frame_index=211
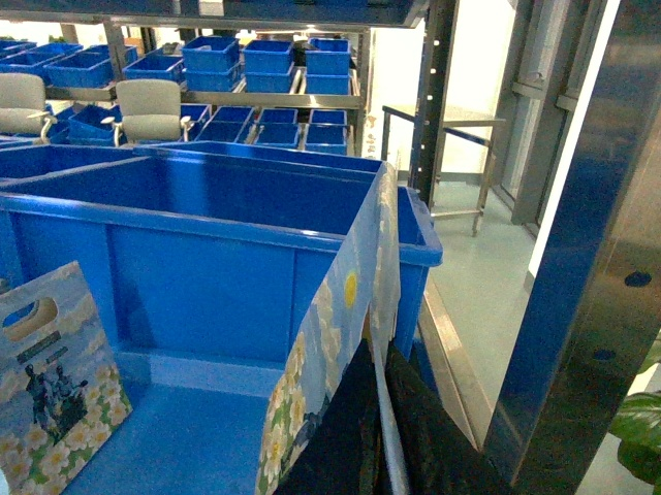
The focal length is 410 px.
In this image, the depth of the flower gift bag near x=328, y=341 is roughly 135 millimeters.
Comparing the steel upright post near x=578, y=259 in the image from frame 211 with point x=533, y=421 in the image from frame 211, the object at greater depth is point x=533, y=421 in the image from frame 211.
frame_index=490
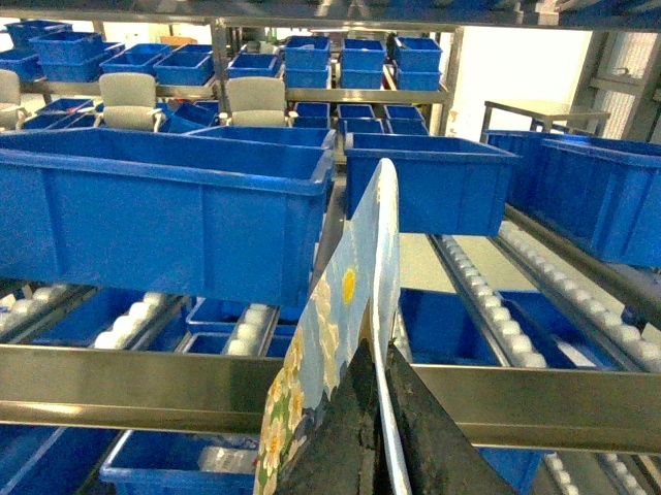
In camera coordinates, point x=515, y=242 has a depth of 842 millimeters.
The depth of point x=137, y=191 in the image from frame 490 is 478 millimeters.
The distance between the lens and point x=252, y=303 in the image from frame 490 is 535 millimeters.
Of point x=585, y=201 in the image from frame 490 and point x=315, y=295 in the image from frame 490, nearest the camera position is point x=315, y=295 in the image from frame 490.
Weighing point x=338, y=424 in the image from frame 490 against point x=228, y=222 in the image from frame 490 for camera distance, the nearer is point x=338, y=424 in the image from frame 490.
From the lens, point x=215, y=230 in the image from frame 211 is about 384 millimeters away.
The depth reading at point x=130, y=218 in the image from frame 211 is 387 millimeters.
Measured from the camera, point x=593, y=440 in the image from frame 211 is 269 millimeters away.
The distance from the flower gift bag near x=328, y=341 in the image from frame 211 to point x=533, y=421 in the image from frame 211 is 197 millimeters.
